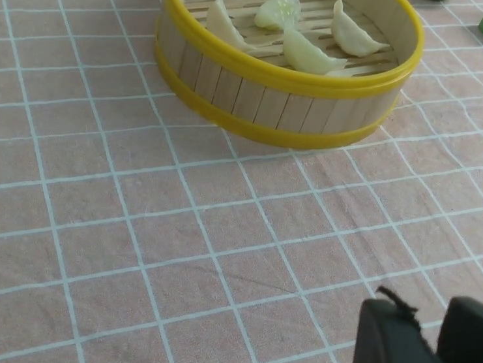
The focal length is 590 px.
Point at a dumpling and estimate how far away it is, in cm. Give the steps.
Pixel: (304, 54)
Endpoints: (283, 41), (331, 71)
Span in the image = sqrt((331 - 283)^2 + (71 - 41)^2) = 57 px
True span: about 4.8 cm
Distance from the camera = focal length * true span / span in the image = 590 * 4.8 / 57 = 49.7 cm
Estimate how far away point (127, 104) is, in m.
0.48
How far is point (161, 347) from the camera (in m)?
0.34
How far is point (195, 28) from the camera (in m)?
0.44
